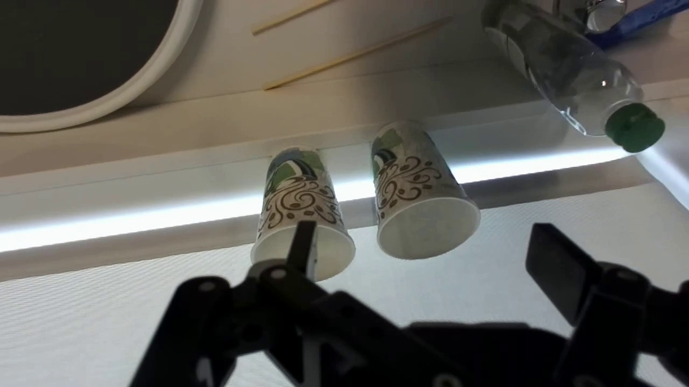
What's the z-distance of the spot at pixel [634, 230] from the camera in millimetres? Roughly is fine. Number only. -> 393
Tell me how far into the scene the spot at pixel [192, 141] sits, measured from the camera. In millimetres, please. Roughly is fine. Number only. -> 386
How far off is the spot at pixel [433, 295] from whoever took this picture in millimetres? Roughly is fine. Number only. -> 353
